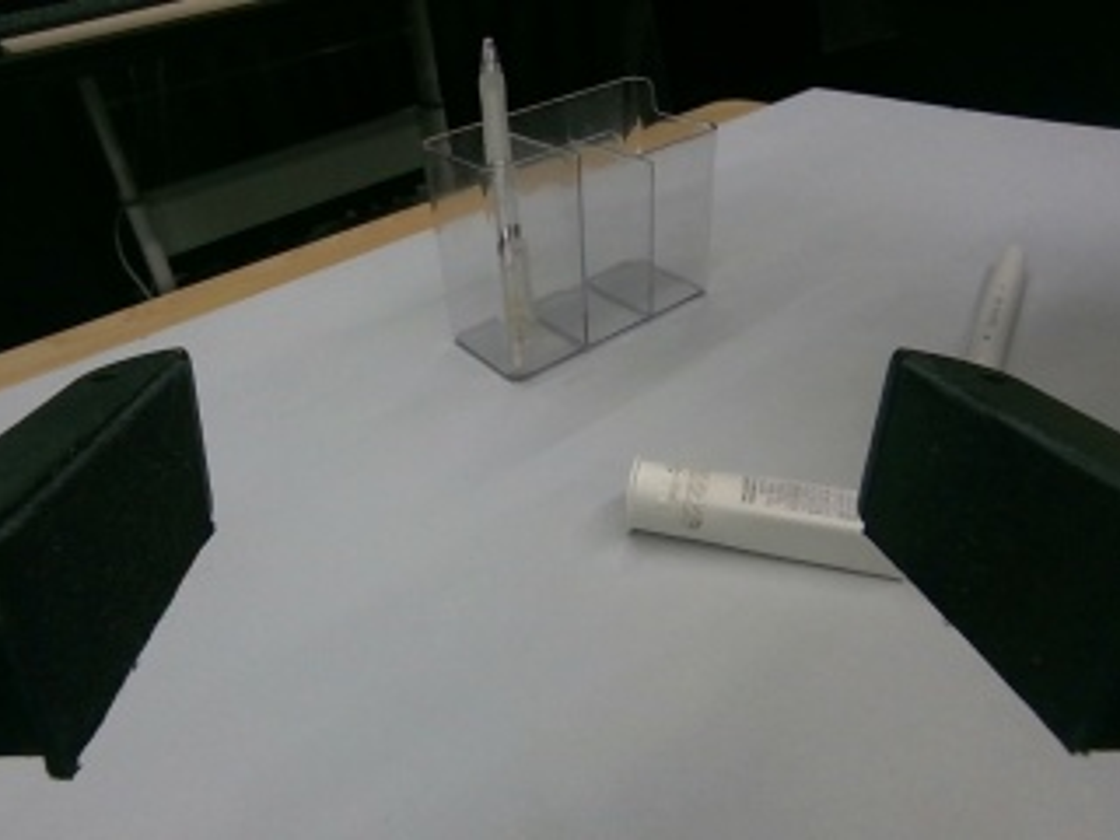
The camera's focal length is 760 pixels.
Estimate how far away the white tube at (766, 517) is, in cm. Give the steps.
True span ~ 2.3 cm
Edges: (761, 550), (773, 481)
Span in the image = sqrt((773 - 761)**2 + (550 - 481)**2) = 70 px
Depth = focal length * true span / span in the image = 760 * 2.3 / 70 = 25.0 cm
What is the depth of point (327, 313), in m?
0.44
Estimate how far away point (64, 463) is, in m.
0.07
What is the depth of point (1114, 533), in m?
0.06
